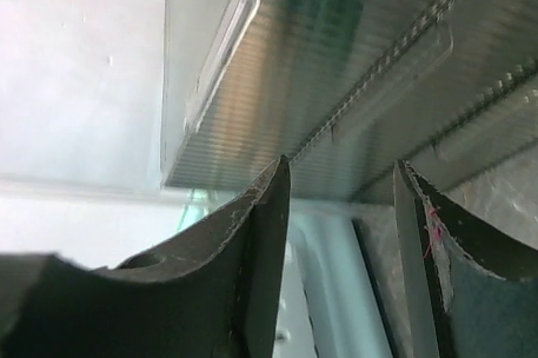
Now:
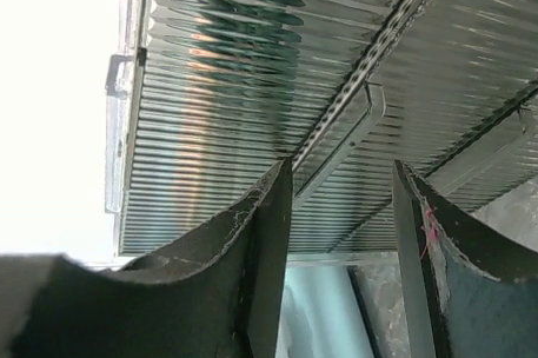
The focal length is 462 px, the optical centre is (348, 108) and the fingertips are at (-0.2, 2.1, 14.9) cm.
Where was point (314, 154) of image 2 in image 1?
[373, 89]
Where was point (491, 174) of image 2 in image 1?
[511, 132]
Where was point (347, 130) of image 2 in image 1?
[413, 63]
